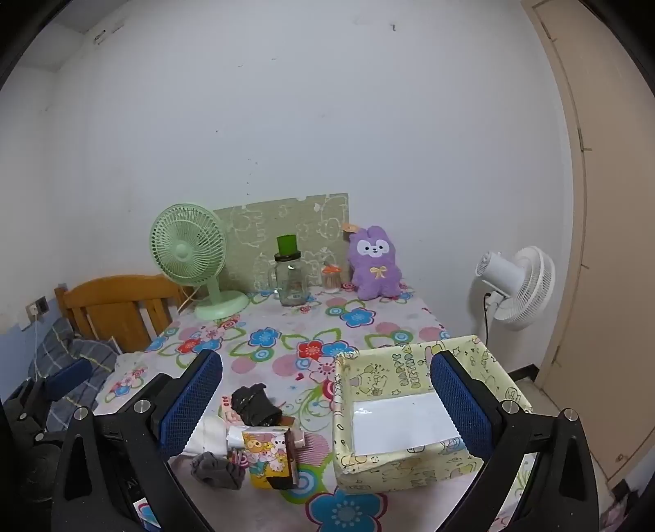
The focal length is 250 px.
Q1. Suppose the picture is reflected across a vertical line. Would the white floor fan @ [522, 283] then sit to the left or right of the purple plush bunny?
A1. Left

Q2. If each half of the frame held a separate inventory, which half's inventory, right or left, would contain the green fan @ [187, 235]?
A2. Left

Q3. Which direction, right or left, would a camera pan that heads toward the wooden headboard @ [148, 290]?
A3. Left

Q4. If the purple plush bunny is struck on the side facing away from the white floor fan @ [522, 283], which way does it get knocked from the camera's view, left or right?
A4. Right

